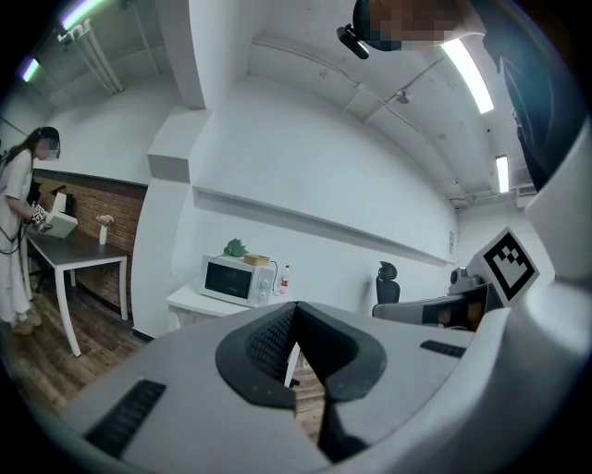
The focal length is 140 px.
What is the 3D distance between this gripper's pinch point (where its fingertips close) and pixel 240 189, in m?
1.140

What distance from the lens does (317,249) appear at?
1.400 meters

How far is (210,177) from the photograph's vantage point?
39.20 inches

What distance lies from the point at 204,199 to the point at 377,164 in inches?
80.05

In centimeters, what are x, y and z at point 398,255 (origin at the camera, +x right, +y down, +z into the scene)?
(152.2, 29.5, 177.2)

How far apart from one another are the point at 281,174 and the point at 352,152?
94.5cm

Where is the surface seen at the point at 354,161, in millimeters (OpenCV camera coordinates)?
(688, -849, 1424)

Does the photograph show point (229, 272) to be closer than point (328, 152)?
Yes

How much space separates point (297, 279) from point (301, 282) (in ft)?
0.183

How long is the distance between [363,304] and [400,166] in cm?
207.8

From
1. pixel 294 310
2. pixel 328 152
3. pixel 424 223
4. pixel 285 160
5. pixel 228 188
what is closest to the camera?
pixel 294 310

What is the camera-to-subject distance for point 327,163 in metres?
1.314

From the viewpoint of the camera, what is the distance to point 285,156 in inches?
46.66

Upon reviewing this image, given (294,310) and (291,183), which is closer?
(294,310)

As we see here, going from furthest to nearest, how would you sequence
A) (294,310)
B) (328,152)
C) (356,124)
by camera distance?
1. (356,124)
2. (328,152)
3. (294,310)

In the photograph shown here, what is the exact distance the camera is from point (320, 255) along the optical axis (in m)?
1.406

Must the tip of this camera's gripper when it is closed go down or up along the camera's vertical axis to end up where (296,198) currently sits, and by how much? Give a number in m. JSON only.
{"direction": "up", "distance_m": 0.375}

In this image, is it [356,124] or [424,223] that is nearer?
[356,124]

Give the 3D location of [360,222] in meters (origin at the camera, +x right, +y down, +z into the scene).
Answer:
(0.692, -0.132, 1.393)

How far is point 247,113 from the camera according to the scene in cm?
109.1

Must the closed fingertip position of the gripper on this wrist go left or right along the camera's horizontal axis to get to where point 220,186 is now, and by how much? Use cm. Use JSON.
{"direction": "left", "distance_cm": 61.2}

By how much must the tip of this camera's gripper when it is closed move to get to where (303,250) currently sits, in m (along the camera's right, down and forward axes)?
(0.079, 0.097, 1.246)

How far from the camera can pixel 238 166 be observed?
1.063 m

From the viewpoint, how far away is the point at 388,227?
1532mm

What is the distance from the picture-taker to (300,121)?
4.098 feet

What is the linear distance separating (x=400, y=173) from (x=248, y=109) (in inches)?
84.74

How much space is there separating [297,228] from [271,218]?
0.870ft
